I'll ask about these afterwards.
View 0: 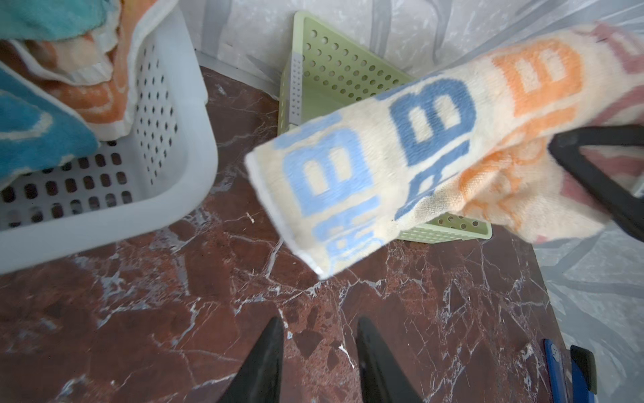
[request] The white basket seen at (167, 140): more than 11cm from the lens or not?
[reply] yes
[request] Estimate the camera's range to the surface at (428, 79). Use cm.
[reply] about 13.1cm
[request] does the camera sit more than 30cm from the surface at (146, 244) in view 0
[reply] no
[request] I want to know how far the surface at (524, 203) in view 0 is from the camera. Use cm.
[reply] about 16.6cm
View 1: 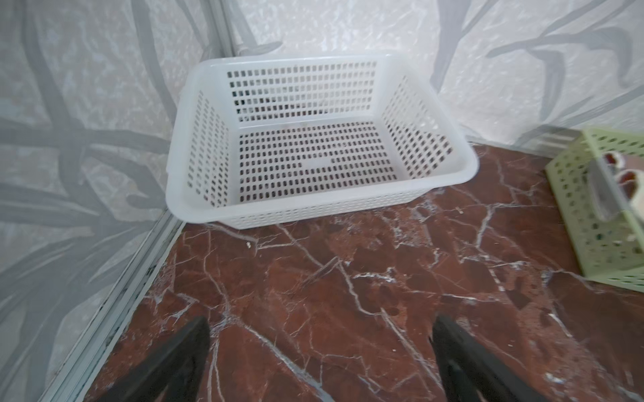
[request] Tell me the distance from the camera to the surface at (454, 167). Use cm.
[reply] about 27.9cm
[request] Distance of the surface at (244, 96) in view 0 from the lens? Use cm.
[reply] about 26.9cm
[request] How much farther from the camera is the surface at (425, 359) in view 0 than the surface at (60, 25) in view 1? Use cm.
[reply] 7.4cm
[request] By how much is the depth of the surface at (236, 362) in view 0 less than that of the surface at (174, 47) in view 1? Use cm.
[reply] 15.0cm
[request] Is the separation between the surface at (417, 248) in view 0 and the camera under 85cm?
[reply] yes
